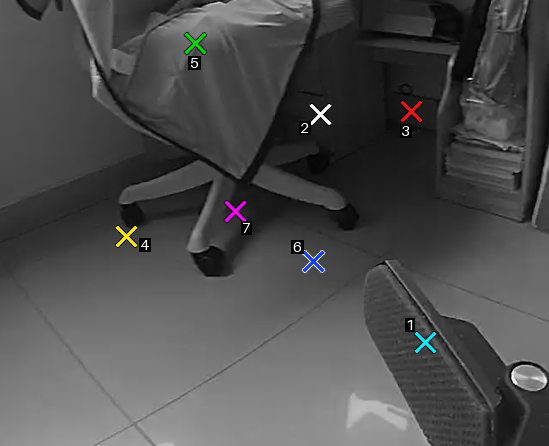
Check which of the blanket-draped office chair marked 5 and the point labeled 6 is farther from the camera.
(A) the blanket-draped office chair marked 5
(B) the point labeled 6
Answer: (B) the point labeled 6
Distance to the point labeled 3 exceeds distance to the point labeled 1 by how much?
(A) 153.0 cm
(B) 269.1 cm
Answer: (A) 153.0 cm
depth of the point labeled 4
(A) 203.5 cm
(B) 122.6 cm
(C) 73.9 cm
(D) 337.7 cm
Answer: (B) 122.6 cm
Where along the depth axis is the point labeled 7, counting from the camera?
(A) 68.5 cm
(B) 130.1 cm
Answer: (B) 130.1 cm
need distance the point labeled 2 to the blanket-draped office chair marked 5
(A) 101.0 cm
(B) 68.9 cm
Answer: (B) 68.9 cm
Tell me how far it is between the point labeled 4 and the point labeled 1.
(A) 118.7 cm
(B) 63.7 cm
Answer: (A) 118.7 cm
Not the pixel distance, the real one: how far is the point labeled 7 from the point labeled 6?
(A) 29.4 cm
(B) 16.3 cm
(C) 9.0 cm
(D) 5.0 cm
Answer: (A) 29.4 cm
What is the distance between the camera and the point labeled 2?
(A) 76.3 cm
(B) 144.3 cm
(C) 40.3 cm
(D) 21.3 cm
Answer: (B) 144.3 cm
